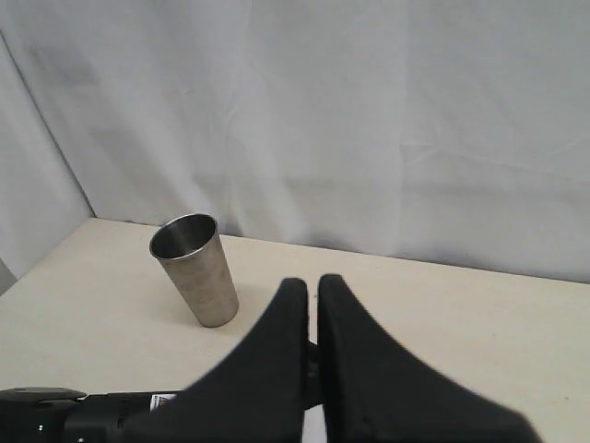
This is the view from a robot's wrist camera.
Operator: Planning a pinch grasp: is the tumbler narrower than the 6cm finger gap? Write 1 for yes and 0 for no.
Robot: 0
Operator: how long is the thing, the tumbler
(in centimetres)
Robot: 16.1cm
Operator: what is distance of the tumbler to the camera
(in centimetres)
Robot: 57.3cm
